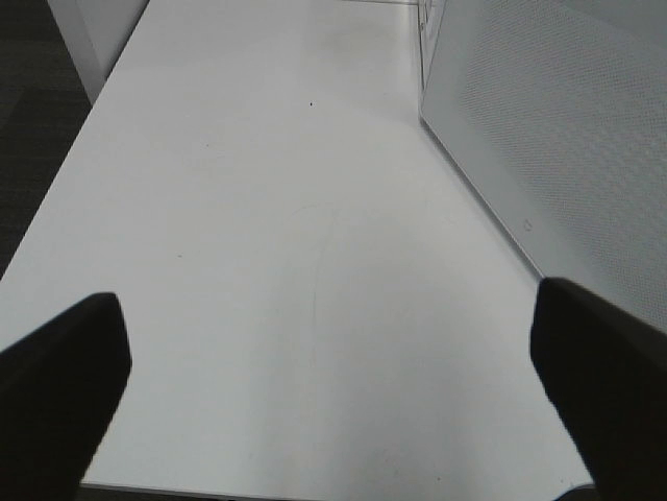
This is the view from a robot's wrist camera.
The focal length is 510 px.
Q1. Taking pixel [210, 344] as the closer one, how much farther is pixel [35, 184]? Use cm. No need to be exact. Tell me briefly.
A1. In this image, pixel [35, 184] is behind pixel [210, 344] by roughly 101 cm.

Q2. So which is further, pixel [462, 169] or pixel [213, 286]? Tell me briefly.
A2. Of pixel [462, 169] and pixel [213, 286], the more remote from the camera is pixel [462, 169].

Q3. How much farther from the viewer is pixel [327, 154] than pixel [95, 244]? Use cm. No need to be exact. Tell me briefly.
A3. With pixel [95, 244] set to zero depth, pixel [327, 154] sits at 8 cm.

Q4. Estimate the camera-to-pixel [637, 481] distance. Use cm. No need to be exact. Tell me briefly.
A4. The range from the camera to pixel [637, 481] is 9 cm.

